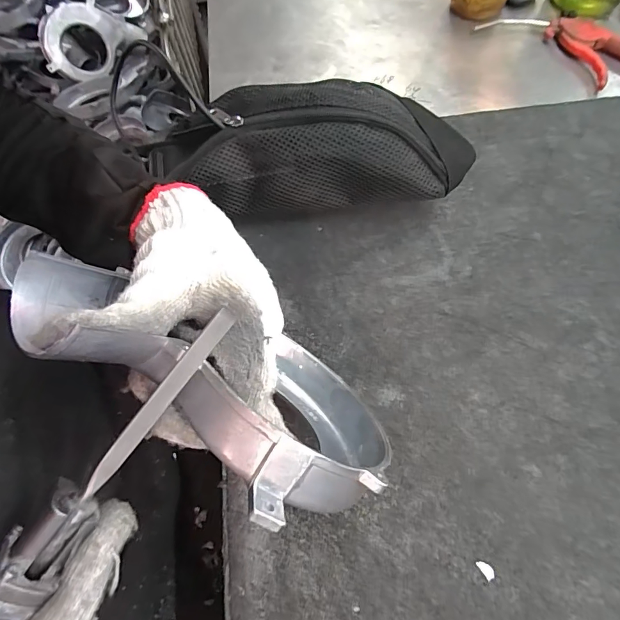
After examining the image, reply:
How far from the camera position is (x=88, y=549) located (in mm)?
178

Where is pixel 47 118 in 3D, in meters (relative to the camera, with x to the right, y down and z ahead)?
(-0.180, -0.132, 0.249)

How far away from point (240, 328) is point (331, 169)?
19.0 cm

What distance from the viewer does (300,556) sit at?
0.28 metres

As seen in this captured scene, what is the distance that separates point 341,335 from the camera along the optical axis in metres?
0.33

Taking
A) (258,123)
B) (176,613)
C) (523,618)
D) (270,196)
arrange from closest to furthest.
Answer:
(523,618) → (258,123) → (270,196) → (176,613)

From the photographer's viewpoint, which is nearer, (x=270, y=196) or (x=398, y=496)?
(x=398, y=496)

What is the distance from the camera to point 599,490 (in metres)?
0.29

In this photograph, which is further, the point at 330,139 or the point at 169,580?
the point at 169,580

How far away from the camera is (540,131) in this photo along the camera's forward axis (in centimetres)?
41.0

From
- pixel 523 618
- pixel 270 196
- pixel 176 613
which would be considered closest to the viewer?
pixel 523 618

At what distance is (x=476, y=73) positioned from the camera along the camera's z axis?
0.44m

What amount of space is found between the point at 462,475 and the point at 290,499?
0.526 ft

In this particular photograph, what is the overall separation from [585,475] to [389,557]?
0.14 metres

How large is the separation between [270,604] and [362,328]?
0.19 meters

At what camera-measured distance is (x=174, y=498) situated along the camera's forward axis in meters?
0.39

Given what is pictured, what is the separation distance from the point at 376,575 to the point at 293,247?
0.24 metres

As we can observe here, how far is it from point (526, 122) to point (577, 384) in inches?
11.05

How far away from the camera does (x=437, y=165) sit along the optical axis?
0.32 meters

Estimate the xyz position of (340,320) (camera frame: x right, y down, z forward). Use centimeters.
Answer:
(2.4, 0.5, 33.4)

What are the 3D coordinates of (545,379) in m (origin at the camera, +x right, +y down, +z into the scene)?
(0.177, 0.049, 0.317)

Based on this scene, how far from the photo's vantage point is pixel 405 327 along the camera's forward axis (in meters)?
0.33

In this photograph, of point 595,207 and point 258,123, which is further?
point 595,207
